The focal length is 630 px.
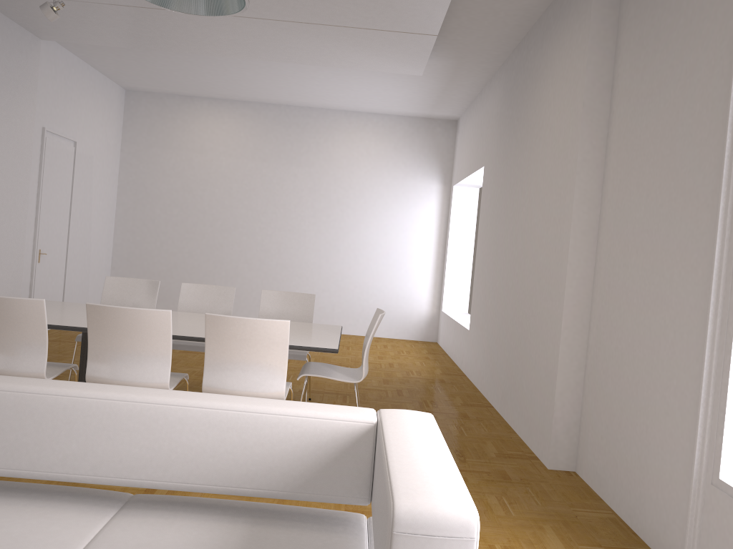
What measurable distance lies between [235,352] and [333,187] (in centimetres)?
658

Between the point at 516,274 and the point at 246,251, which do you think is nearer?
the point at 516,274

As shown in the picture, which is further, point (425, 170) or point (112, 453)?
point (425, 170)

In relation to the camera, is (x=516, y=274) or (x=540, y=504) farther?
(x=516, y=274)

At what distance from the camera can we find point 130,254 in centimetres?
990

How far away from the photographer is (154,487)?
6.12ft

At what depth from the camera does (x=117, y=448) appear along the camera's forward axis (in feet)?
6.12

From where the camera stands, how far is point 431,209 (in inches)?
392

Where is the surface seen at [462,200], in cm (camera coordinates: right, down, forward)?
(148, -93, 974)

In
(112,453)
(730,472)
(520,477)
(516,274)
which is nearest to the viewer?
(112,453)

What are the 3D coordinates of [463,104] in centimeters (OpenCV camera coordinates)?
(136, -219, 888)

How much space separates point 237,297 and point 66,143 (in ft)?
10.9

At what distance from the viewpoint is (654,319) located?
3328 mm

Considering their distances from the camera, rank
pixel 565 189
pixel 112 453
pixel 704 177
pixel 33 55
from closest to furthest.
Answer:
pixel 112 453 → pixel 704 177 → pixel 565 189 → pixel 33 55

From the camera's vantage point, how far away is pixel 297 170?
9919mm

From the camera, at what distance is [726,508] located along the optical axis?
2.58 m

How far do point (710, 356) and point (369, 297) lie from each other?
290 inches

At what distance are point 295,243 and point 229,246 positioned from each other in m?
1.04

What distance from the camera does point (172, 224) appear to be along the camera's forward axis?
9900 mm

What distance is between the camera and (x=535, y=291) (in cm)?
489

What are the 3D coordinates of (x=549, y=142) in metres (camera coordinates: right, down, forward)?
(1.41, -0.91, 4.88)

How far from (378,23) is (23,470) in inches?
184

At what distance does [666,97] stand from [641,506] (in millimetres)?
2168
